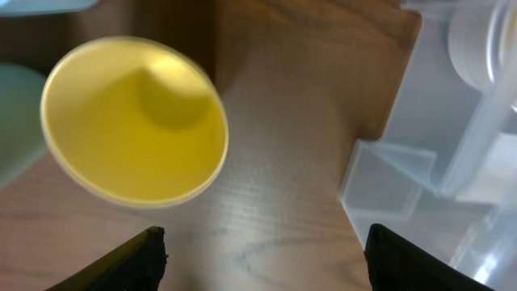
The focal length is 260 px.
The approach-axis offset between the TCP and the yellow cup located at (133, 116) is 9.0 cm.
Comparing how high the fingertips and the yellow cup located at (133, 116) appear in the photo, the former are lower.
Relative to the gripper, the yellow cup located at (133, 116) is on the left.
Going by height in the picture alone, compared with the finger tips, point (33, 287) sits lower.
